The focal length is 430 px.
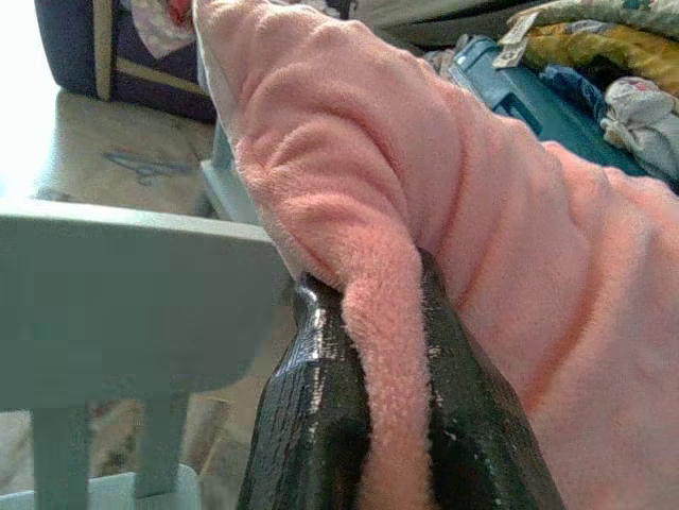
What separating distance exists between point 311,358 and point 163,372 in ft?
1.349

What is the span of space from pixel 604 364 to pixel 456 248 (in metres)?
0.041

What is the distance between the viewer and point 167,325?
388 millimetres

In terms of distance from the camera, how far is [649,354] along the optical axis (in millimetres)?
99

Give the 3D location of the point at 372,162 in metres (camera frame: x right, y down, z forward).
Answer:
(0.007, -0.020, 0.091)

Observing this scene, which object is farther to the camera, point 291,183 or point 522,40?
point 522,40

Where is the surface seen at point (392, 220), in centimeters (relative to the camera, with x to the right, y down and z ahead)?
(1.0, -0.7, 8.3)

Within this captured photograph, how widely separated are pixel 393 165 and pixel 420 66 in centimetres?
3.9

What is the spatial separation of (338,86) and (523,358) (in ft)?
0.245

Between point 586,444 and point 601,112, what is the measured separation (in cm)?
80.5

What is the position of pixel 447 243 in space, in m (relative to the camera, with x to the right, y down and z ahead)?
(0.025, -0.004, 0.104)

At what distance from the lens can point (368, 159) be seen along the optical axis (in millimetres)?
91

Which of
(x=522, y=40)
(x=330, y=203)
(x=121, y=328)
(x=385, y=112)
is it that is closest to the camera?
(x=330, y=203)

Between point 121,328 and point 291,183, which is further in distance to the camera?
point 121,328

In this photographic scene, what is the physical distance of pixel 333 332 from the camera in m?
0.064

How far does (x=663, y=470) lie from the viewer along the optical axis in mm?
93

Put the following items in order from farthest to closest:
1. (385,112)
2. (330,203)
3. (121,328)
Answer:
(121,328), (385,112), (330,203)

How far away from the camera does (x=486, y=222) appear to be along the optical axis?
0.352ft

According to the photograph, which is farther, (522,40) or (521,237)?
(522,40)

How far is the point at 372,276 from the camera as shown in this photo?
0.217ft

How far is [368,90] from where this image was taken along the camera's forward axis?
0.102 m

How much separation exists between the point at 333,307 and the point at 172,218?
0.313 m

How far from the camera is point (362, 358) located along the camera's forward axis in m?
0.061
